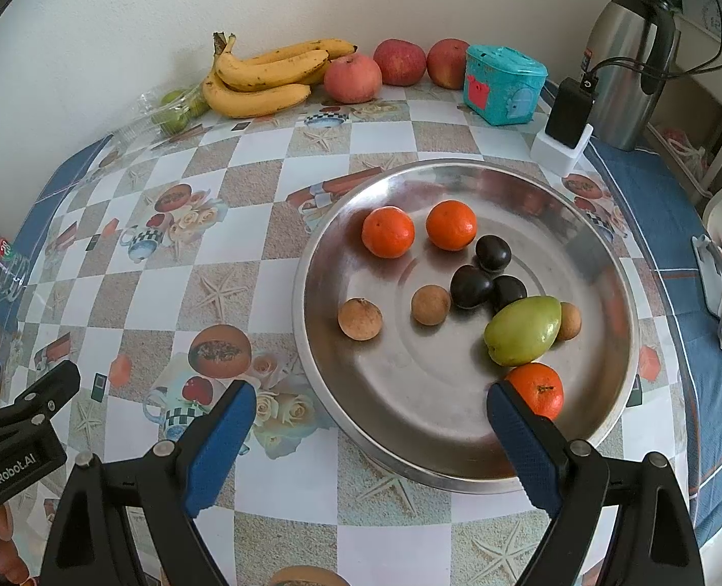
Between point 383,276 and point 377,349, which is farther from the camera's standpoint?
point 383,276

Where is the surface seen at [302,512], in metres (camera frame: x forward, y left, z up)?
(0.149, 0.036, -0.130)

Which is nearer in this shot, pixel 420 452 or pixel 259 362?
pixel 420 452

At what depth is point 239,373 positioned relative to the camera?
19.5 centimetres

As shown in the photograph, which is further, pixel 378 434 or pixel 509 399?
pixel 378 434

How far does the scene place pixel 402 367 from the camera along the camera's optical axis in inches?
7.41

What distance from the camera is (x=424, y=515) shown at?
0.472 ft

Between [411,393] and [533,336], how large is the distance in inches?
3.12

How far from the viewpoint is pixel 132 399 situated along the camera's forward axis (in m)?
0.187

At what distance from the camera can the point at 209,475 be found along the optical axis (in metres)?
0.069

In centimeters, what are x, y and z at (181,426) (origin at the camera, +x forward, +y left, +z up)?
(17.7, 12.6, -9.2)

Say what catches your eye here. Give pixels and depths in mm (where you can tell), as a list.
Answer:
- teal box [503,85]: 254 mm
- green fruit [523,331]: 156 mm
- round metal plate [610,265]: 176 mm
- stand [711,274]
- steel kettle [630,46]
- black charger [569,112]: 212 mm

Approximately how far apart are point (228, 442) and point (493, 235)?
204 mm

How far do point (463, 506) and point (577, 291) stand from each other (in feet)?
0.572

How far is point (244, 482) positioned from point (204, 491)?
0.120 meters

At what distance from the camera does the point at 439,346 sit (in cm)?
19.4

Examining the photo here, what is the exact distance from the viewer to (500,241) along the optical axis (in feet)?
0.663

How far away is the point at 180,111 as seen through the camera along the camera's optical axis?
0.339m
